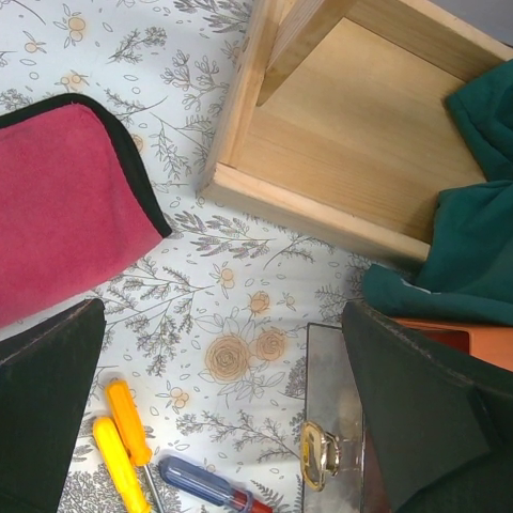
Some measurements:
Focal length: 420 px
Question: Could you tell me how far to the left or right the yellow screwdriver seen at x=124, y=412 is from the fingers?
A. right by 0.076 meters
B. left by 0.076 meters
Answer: B. left by 0.076 meters

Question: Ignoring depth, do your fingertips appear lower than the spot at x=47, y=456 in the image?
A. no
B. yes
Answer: A. no

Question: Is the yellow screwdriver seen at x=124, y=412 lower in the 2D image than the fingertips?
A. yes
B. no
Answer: A. yes

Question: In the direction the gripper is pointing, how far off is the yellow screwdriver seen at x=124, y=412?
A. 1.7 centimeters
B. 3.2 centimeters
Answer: B. 3.2 centimeters

